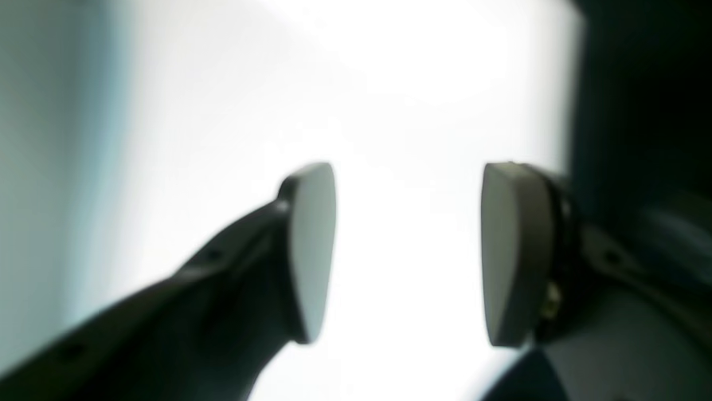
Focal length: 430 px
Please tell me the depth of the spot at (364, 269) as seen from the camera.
About 0.237 metres.

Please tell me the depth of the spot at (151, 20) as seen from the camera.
About 0.261 metres.

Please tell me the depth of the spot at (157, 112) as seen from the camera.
About 0.267 metres.

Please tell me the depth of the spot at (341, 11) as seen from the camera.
About 0.233 metres.

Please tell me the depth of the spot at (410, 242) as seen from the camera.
About 0.228 metres.

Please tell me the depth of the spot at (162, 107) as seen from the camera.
About 0.266 metres.

